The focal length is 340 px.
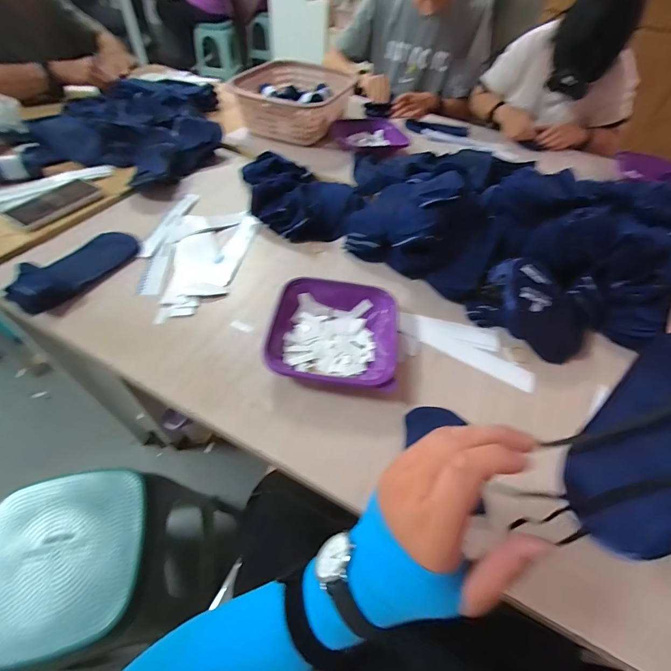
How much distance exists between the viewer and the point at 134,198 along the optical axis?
74.4 centimetres

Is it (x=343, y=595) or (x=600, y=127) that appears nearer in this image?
(x=343, y=595)

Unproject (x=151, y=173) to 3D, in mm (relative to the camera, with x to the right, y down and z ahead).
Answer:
(-412, -363, 753)

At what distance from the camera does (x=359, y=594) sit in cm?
24.6

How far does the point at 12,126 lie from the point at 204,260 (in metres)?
0.723

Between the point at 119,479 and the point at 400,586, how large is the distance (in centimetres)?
67.6

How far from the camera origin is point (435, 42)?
118.3cm

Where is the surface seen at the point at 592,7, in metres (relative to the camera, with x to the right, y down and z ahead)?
(0.603, -0.770, 0.789)

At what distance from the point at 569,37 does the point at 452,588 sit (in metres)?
1.220

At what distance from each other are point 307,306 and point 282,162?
0.396 m

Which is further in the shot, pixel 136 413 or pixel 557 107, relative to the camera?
pixel 136 413

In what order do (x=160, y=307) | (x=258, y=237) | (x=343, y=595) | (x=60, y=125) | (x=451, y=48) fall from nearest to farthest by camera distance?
(x=343, y=595) < (x=160, y=307) < (x=258, y=237) < (x=60, y=125) < (x=451, y=48)

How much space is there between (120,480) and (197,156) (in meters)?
0.766

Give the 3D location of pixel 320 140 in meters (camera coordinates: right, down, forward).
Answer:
(-0.042, -0.547, 0.944)

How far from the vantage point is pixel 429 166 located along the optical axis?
709 mm

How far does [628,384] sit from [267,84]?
112.2 centimetres

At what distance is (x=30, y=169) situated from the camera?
0.758 metres

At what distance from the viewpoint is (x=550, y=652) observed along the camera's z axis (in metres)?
0.442

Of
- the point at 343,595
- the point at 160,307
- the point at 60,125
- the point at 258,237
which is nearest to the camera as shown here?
the point at 343,595

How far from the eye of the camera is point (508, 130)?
1.041m

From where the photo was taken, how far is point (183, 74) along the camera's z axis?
4.042 ft

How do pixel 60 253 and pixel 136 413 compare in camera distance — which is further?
pixel 136 413

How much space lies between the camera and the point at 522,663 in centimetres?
44.7
